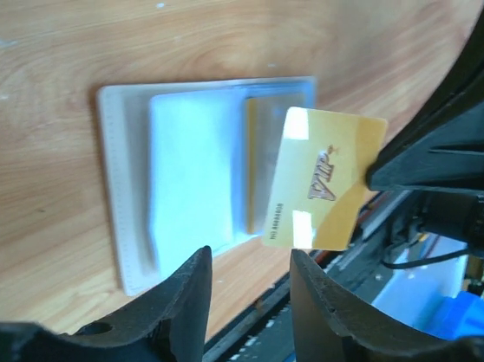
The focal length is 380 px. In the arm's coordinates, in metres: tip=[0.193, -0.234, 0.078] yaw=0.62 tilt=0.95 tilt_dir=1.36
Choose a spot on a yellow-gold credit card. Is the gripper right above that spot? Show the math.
Yellow-gold credit card: at (323, 177)
Going straight down, the gripper lands at: (162, 218)
Offset right in the picture ≈ 0.074 m
Offset up in the picture ≈ 0.017 m
Picture right, in the arm's axes = (cos(yaw), sin(yaw)) = (cos(0.62), sin(0.62)) = (0.814, 0.581)
Picture up, in the arm's axes = (-sin(yaw), cos(yaw)) = (-0.581, 0.814)
Move = offset right × picture right + offset up × picture up = 0.074 × (0.814, 0.581) + 0.017 × (-0.581, 0.814) = (0.050, 0.057) m
Goal = tip + move = (0.193, -0.234) + (0.050, 0.057) = (0.243, -0.177) m
Distance to move = √(0.050² + 0.057²) = 0.076 m
Lined up (within 0.02 m)? 0.076 ≥ 0.02, so no
